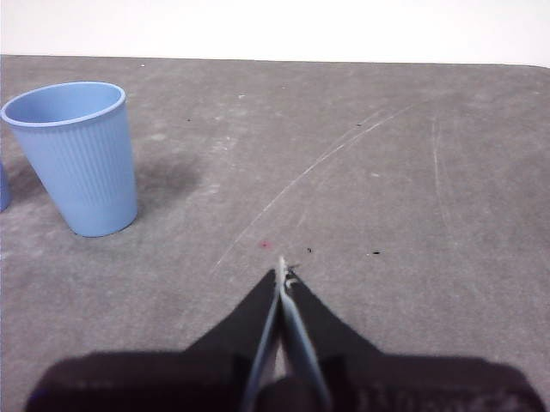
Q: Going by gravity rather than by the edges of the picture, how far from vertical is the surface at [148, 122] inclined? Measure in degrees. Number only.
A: 90
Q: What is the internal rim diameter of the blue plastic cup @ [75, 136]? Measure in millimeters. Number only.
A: 75
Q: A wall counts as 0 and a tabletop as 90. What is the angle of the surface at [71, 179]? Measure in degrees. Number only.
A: 6
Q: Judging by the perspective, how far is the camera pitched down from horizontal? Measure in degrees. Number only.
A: 37
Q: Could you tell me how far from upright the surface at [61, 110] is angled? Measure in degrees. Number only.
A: 11
